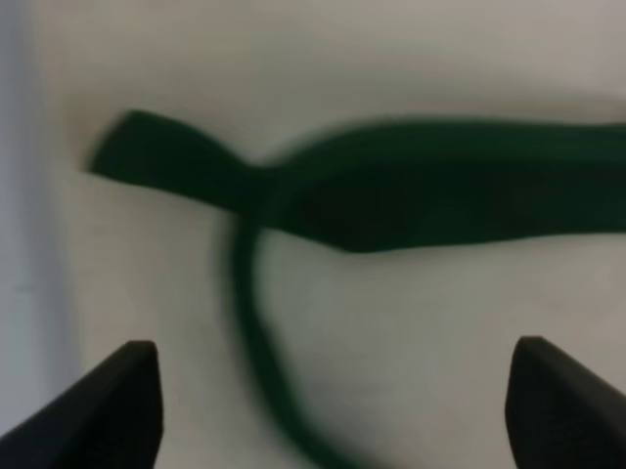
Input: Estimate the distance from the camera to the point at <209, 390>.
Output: 28.6 cm, roughly.
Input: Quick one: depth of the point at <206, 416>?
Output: Approximately 28.7 cm.
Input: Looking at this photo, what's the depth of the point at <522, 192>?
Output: About 28.0 cm.
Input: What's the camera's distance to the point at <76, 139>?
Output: Looks like 27.2 cm.
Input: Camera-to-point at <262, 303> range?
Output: About 28.5 cm from the camera.
